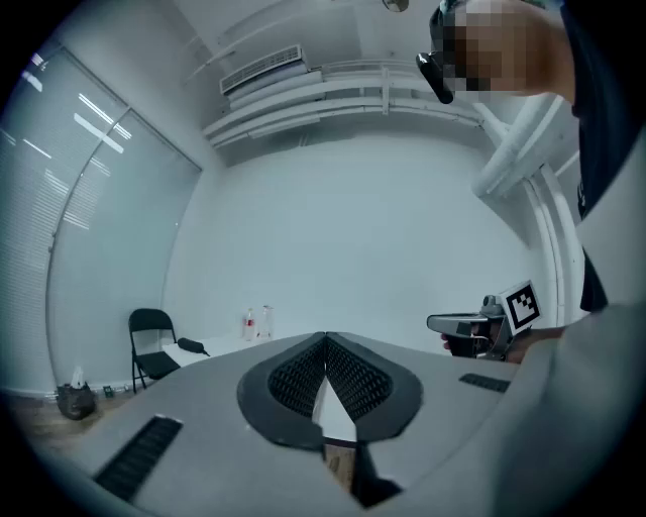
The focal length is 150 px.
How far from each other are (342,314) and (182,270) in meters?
1.65

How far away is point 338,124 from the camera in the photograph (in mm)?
1403

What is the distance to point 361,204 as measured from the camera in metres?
1.08

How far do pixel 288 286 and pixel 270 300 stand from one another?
0.18 metres

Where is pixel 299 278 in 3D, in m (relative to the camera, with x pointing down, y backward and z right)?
(0.144, -1.057, -0.174)

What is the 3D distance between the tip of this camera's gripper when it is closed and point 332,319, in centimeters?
89.6

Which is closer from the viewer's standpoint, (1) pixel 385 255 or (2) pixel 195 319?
(1) pixel 385 255

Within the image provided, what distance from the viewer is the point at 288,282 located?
1070 millimetres

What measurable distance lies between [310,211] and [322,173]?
40.3 cm

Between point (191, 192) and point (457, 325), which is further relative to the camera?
point (191, 192)

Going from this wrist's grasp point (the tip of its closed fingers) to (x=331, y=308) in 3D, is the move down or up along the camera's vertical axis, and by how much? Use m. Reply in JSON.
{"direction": "down", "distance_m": 0.275}

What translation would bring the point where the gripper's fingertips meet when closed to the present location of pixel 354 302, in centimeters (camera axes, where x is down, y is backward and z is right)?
(22.9, -81.9, 18.6)

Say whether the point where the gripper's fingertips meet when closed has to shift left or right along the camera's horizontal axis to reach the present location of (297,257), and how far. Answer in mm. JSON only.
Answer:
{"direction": "left", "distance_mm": 203}

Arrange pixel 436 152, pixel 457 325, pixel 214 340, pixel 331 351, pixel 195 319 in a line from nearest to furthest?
pixel 331 351 < pixel 457 325 < pixel 214 340 < pixel 436 152 < pixel 195 319

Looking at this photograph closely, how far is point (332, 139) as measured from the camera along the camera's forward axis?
1.35 metres

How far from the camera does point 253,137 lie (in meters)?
1.44

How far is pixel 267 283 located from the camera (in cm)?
110.6

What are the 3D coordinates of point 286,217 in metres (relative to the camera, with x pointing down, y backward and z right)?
(-0.332, -1.214, -0.312)

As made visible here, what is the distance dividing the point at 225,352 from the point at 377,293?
3.220 ft

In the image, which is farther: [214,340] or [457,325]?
[214,340]

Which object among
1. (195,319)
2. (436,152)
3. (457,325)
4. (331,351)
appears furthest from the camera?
(195,319)

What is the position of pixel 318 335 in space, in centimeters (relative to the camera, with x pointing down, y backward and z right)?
(5.6, -10.1, -0.4)

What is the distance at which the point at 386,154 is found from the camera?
1.15m

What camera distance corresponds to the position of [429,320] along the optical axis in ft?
0.74

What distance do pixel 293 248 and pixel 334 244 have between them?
314mm

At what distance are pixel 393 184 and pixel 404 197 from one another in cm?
14.6

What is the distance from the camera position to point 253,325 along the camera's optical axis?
3.353ft
